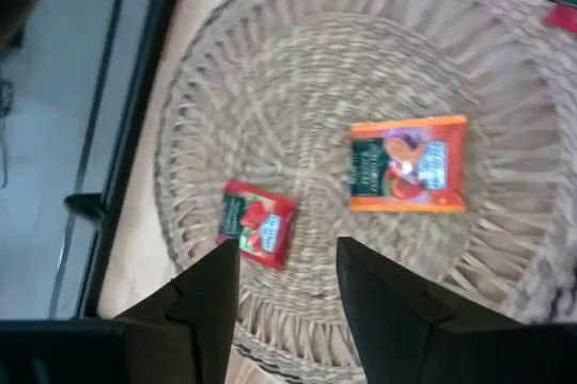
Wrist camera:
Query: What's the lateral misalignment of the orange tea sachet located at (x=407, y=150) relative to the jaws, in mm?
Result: 93 mm to the right
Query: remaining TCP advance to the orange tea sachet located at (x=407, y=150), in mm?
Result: 140 mm
